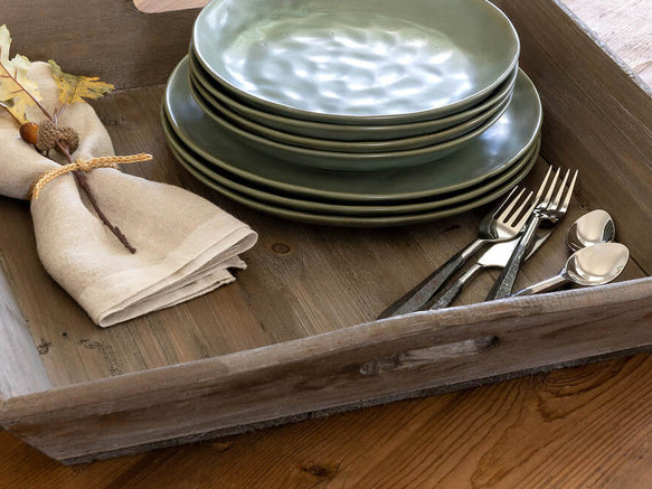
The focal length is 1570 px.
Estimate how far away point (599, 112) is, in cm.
115.7
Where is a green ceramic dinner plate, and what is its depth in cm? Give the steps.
Pixel: (358, 184)
Opposite edges: (177, 137), (522, 157)
Size in the image = √((522 - 177)² + (157 - 137)²) = 346 px
Physical size ≈ 24.5 cm
Distance from the camera = focal length × physical size / size in the image = 1570 × 24.5 / 346 = 111.2 cm
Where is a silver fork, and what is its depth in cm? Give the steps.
Pixel: (487, 235)
Opposite edges: (378, 318), (541, 188)
Size in the image = √((541 - 378)² + (318 - 188)²) = 208 px
Physical size ≈ 14.4 cm
Distance from the camera = focal length × physical size / size in the image = 1570 × 14.4 / 208 = 108.7 cm
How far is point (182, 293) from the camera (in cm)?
102.4
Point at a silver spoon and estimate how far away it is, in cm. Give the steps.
Pixel: (585, 269)
Opposite edges: (515, 295), (627, 252)
Size in the image = √((627 - 515)² + (295 - 252)²) = 120 px
Physical size ≈ 8.0 cm
Distance from the camera = focal length × physical size / size in the image = 1570 × 8.0 / 120 = 104.7 cm
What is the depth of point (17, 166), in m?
1.083
